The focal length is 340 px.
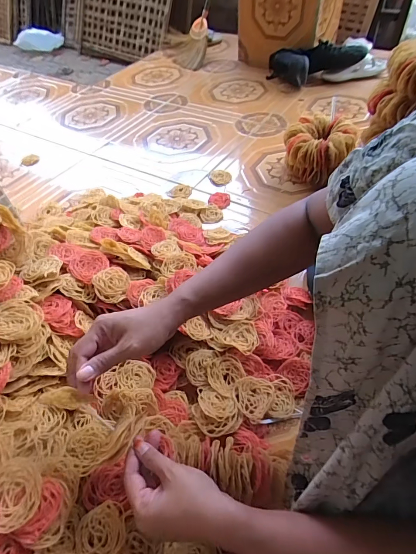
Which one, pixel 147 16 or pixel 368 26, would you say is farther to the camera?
pixel 147 16

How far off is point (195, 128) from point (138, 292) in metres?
0.78

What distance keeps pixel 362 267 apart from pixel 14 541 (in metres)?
0.42

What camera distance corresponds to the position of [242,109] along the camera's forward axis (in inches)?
47.33

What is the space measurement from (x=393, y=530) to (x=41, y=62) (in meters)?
2.48

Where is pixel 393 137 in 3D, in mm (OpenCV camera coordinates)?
(153, -114, 281)

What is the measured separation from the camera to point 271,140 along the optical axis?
3.473ft

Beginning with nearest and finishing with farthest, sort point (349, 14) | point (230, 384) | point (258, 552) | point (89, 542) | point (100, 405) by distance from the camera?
point (258, 552) → point (89, 542) → point (100, 405) → point (230, 384) → point (349, 14)

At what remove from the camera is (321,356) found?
260 mm

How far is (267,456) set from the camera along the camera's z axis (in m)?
0.44

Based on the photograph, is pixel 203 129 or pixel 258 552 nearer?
pixel 258 552

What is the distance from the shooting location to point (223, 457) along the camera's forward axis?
0.42 meters

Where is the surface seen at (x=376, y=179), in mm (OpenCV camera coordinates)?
(140, -81, 285)

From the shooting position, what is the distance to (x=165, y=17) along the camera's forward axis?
5.567ft

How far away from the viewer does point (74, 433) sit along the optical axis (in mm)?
443

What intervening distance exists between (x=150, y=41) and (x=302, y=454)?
6.565ft

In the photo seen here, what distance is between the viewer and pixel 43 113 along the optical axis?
133.7cm

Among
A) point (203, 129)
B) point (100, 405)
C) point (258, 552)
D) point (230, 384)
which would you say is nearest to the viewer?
point (258, 552)

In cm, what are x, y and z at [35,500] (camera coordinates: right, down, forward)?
(-18.1, 23.5, 36.0)

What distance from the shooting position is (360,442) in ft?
0.85

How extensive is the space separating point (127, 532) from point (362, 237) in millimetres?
404

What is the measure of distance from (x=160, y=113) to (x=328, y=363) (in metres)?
1.22

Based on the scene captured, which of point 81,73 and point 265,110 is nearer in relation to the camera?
point 265,110
